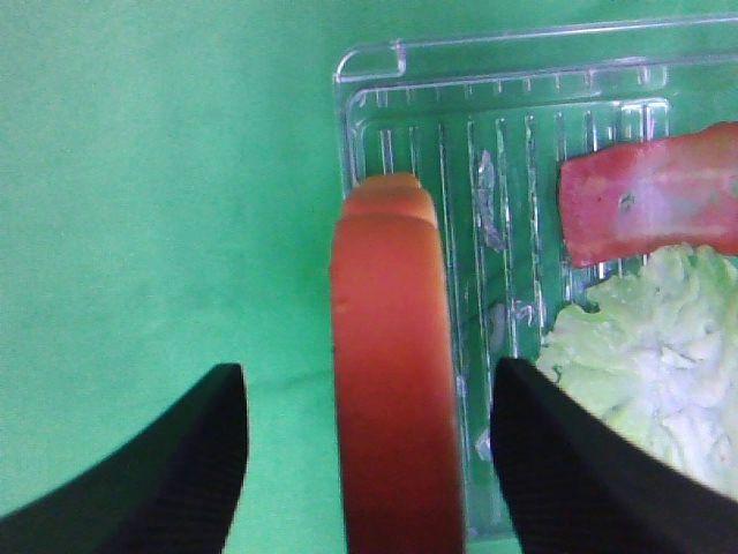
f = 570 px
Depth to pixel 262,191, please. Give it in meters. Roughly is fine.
~0.22 m.
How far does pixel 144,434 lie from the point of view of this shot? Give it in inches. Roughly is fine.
~3 in.
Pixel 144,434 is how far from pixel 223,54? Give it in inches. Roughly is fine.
~6 in.
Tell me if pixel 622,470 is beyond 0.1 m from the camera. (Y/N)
N.
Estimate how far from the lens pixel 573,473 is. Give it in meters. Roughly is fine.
~0.08 m.
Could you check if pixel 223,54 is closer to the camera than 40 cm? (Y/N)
Y.
